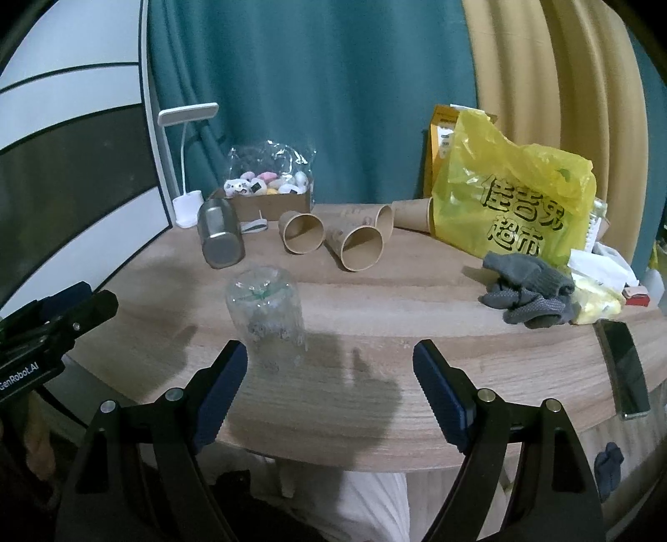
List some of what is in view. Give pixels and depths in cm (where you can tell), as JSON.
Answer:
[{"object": "phone", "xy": [623, 367]}, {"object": "white lamp", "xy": [187, 210], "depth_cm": 60.1}, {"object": "steel tumbler", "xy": [219, 236], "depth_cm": 38.5}, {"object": "yellow bag", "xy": [513, 200], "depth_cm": 33.9}]

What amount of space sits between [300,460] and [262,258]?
0.335 meters

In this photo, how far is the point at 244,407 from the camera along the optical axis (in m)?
0.210

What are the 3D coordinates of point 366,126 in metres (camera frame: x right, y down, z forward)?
(0.086, -0.344, 0.529)

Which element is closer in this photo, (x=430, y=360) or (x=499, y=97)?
(x=430, y=360)

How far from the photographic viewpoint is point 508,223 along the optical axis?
1.124 ft

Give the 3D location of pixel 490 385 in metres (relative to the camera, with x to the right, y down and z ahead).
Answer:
(0.159, 0.111, 0.201)

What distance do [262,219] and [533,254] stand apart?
1.735 ft

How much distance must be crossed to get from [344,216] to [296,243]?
10.0 centimetres

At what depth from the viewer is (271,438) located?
185 mm

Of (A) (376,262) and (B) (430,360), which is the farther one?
(A) (376,262)

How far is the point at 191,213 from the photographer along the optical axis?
60.9 cm

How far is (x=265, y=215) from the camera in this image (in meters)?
0.570

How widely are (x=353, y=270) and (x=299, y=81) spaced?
472 millimetres

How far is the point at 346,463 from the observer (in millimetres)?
164

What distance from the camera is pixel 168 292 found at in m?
0.371

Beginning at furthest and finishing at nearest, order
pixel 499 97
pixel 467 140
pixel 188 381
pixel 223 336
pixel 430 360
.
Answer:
1. pixel 499 97
2. pixel 467 140
3. pixel 223 336
4. pixel 188 381
5. pixel 430 360

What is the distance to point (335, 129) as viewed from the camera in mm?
562
